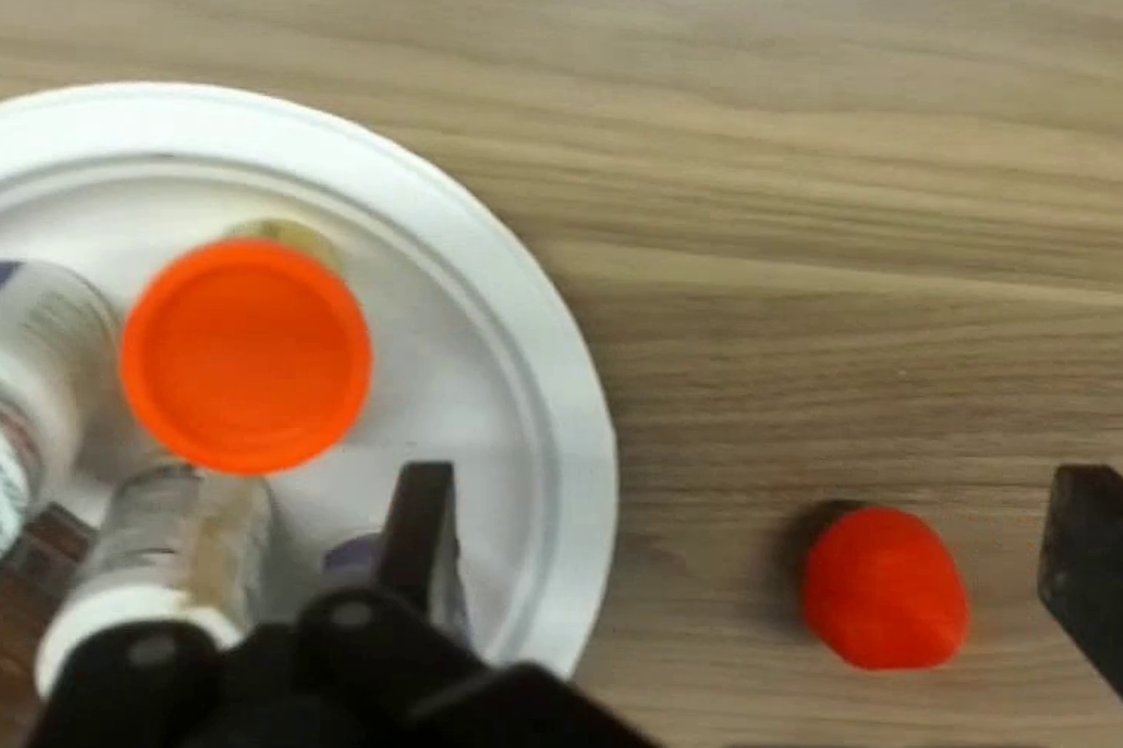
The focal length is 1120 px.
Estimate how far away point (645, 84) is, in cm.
28.3
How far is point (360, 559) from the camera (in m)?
0.29
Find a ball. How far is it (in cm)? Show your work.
Location: (883, 590)
Edges: (800, 588), (965, 588)
Size in pixels = 965 - 800 = 165 px
True size ~ 4.3 cm
Depth = focal length * true size / size in pixels = 1120 * 4.3 / 165 = 29.2 cm
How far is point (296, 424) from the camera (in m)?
0.23
